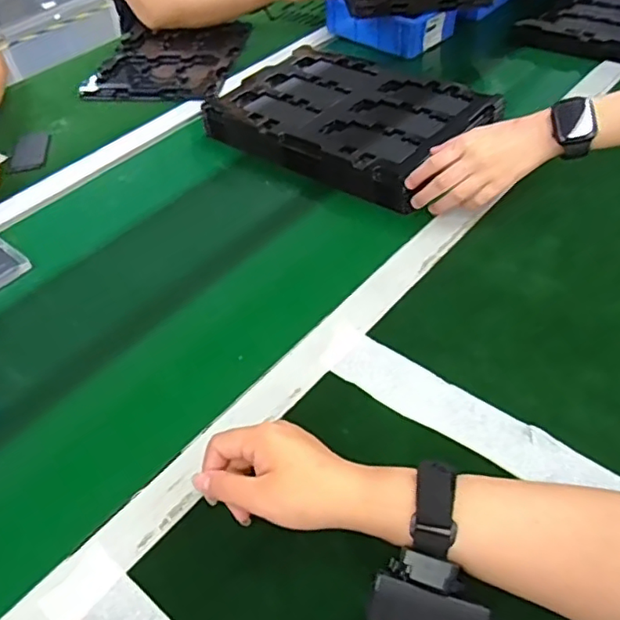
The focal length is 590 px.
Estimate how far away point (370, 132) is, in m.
0.77
